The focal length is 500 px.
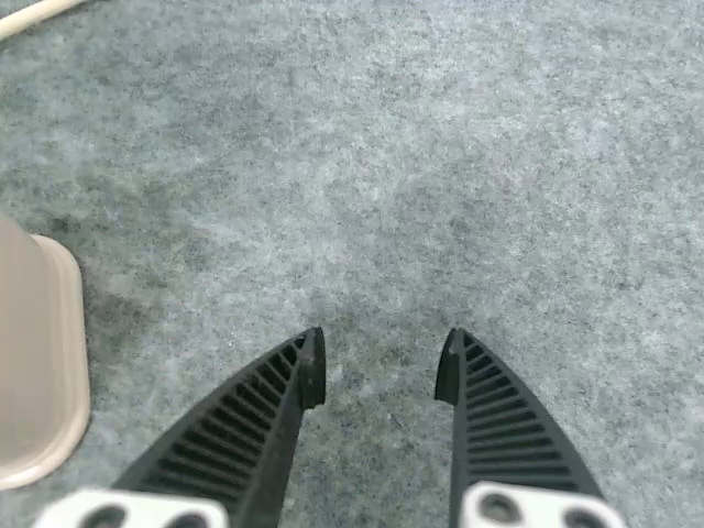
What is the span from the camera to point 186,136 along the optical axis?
17.8 cm

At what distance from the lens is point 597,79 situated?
0.211 meters

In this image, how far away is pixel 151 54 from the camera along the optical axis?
190 millimetres

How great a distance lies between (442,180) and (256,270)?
0.247 ft

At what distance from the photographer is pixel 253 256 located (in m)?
0.164

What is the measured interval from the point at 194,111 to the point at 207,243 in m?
0.053

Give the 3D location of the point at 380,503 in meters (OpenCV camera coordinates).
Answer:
(0.009, 0.068, 0.141)

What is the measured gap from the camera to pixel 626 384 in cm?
16.2

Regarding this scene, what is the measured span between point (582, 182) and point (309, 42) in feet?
0.393

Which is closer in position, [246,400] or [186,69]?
[246,400]

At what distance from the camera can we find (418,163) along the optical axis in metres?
0.185

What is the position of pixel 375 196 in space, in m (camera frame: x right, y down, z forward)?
(0.010, -0.023, 0.177)

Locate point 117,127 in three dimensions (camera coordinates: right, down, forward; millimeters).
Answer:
(-81, -47, 176)

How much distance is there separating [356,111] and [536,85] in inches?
3.04

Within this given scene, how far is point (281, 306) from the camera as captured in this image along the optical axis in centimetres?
15.8

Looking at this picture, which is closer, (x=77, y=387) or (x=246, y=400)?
(x=246, y=400)

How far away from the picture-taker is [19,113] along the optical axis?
17.3 cm

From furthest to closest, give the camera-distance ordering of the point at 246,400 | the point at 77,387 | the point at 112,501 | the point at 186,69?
1. the point at 186,69
2. the point at 77,387
3. the point at 246,400
4. the point at 112,501

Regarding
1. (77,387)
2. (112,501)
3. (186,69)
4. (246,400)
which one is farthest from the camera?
(186,69)

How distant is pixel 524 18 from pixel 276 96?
117mm

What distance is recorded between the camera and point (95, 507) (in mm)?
70

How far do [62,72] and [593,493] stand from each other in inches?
8.06

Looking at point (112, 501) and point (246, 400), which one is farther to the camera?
point (246, 400)
